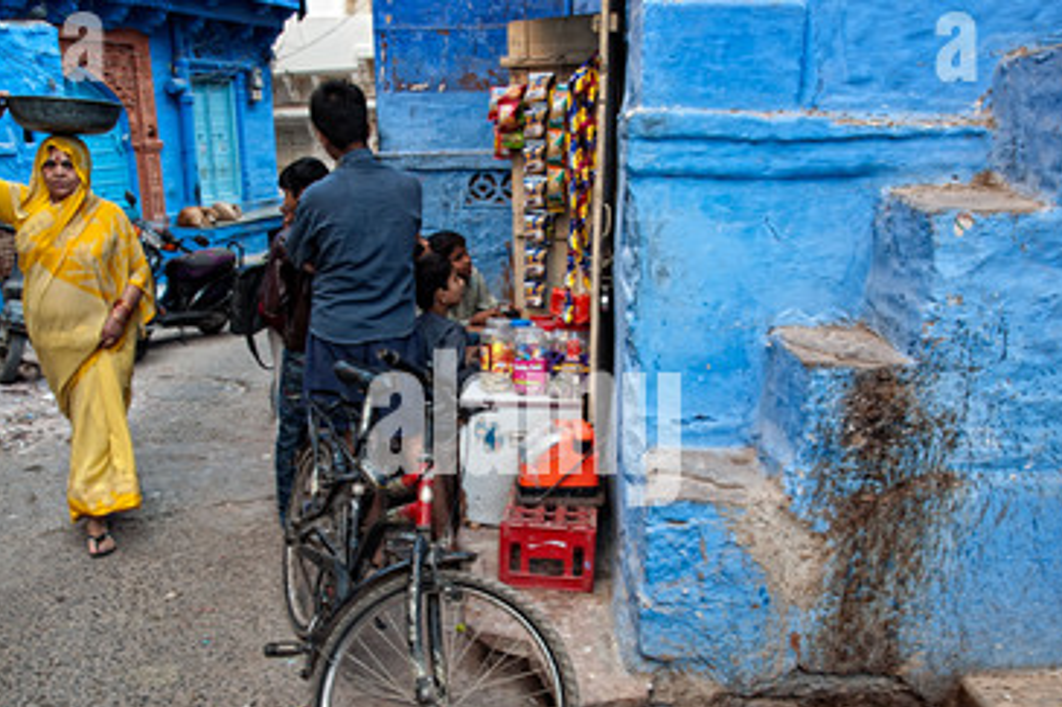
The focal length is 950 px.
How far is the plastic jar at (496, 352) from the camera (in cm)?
467.2
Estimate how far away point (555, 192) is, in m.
5.379
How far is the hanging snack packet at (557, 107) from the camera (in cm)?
516.0
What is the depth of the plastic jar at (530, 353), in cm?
447.7
